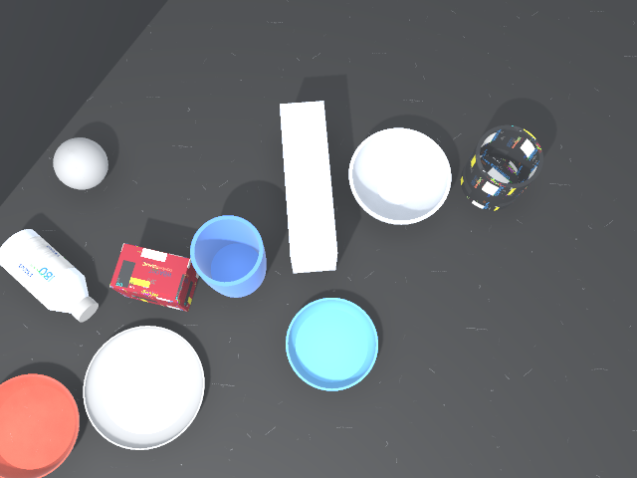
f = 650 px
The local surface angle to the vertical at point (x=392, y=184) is 90 degrees.
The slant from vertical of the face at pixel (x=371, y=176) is 53 degrees.
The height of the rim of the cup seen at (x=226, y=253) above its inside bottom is 9.3 cm.
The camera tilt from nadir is 15 degrees.
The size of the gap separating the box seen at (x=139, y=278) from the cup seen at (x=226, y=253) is 0.5 cm.
